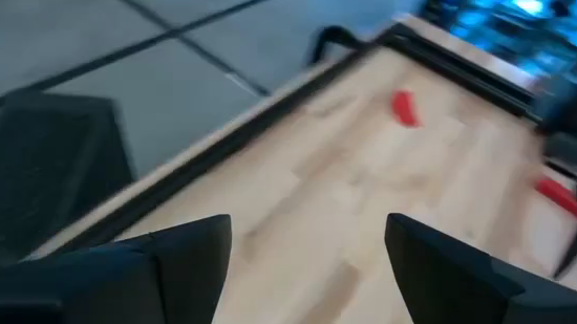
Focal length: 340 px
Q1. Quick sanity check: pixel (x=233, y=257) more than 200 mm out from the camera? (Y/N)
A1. Y

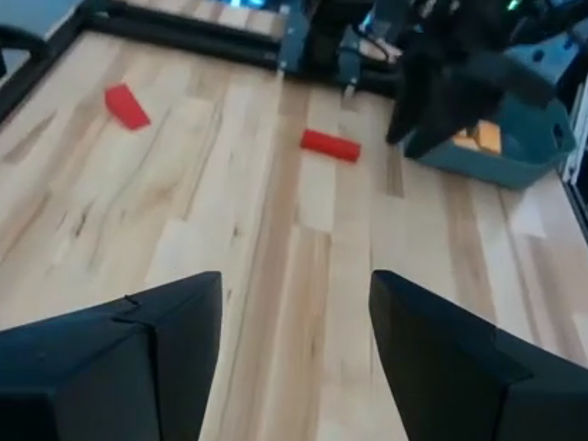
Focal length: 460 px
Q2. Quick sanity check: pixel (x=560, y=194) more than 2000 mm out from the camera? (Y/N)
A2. N

